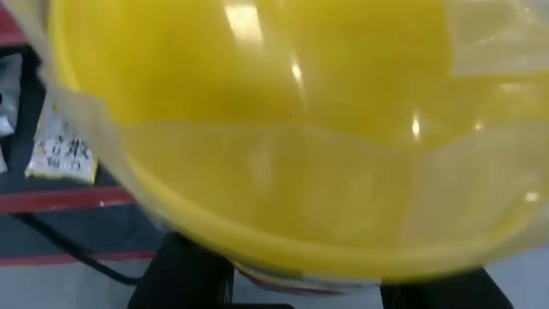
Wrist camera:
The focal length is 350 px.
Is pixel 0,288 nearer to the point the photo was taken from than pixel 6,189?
Nope.
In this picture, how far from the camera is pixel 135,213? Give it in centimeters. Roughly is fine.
99
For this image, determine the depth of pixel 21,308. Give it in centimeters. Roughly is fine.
100
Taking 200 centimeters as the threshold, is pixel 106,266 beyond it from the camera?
Nope.
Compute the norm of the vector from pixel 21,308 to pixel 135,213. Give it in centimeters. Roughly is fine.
44
